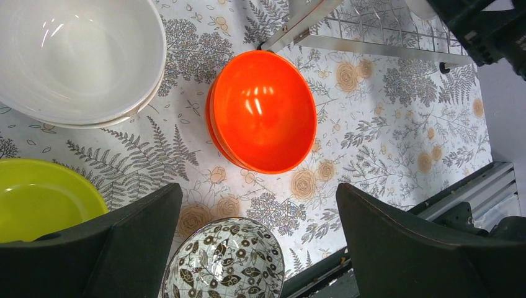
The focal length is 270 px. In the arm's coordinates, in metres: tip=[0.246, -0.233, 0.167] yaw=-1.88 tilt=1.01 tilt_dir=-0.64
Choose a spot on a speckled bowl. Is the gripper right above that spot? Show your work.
Speckled bowl: at (227, 264)
Going straight down, the gripper lands at: (194, 175)
Offset right in the image: about 0.035 m
Offset up in the image: about -0.097 m
Image right, in the arm's axes = (cos(yaw), sin(yaw)) = (cos(-1.88), sin(-1.88)) = (-0.304, -0.953)
Image up, in the arm's axes = (-sin(yaw), cos(yaw)) = (0.953, -0.304)
Move = offset right * image right + offset up * image up = 0.035 * (-0.304, -0.953) + (-0.097) * (0.953, -0.304) = (-0.103, -0.004) m
Target = tip + move = (0.246, -0.233) + (-0.103, -0.004) = (0.143, -0.237) m
Distance to move = sqrt((-0.103)^2 + (-0.004)^2) = 0.103 m
Lined up (within 0.02 m)? 0.103 >= 0.02, so no
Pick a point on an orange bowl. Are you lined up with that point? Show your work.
Orange bowl: at (262, 100)
Going straight down, the gripper lands at: (194, 175)
Offset right in the image: about 0.051 m
Offset up in the image: about 0.075 m
Image right, in the arm's axes = (cos(yaw), sin(yaw)) = (cos(-1.88), sin(-1.88)) = (-0.304, -0.953)
Image up, in the arm's axes = (-sin(yaw), cos(yaw)) = (0.953, -0.304)
Move = offset right * image right + offset up * image up = 0.051 * (-0.304, -0.953) + 0.075 * (0.953, -0.304) = (0.056, -0.071) m
Target = tip + move = (0.246, -0.233) + (0.056, -0.071) = (0.302, -0.304) m
Distance to move = sqrt(0.056^2 + (-0.071)^2) = 0.090 m
Lined up (within 0.02 m)? 0.090 >= 0.02, so no
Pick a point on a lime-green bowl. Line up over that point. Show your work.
Lime-green bowl: at (51, 200)
Going straight down, the gripper lands at: (194, 175)
Offset right in the image: about -0.122 m
Offset up in the image: about -0.019 m
Image right, in the arm's axes = (cos(yaw), sin(yaw)) = (cos(-1.88), sin(-1.88)) = (-0.304, -0.953)
Image up, in the arm's axes = (-sin(yaw), cos(yaw)) = (0.953, -0.304)
Move = offset right * image right + offset up * image up = -0.122 * (-0.304, -0.953) + (-0.019) * (0.953, -0.304) = (0.019, 0.122) m
Target = tip + move = (0.246, -0.233) + (0.019, 0.122) = (0.265, -0.111) m
Distance to move = sqrt(0.019^2 + 0.122^2) = 0.123 m
Lined up already (within 0.02 m)? 0.123 >= 0.02, so no
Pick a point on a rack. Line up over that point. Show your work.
Rack: at (373, 27)
Going straight down, the gripper lands at: (194, 175)
Offset right in the image: about 0.274 m
Offset up in the image: about 0.229 m
Image right, in the arm's axes = (cos(yaw), sin(yaw)) = (cos(-1.88), sin(-1.88)) = (-0.304, -0.953)
Image up, in the arm's axes = (-sin(yaw), cos(yaw)) = (0.953, -0.304)
Move = offset right * image right + offset up * image up = 0.274 * (-0.304, -0.953) + 0.229 * (0.953, -0.304) = (0.135, -0.331) m
Target = tip + move = (0.246, -0.233) + (0.135, -0.331) = (0.381, -0.564) m
Distance to move = sqrt(0.135^2 + (-0.331)^2) = 0.357 m
Lined up already (within 0.02 m)? 0.357 >= 0.02, so no
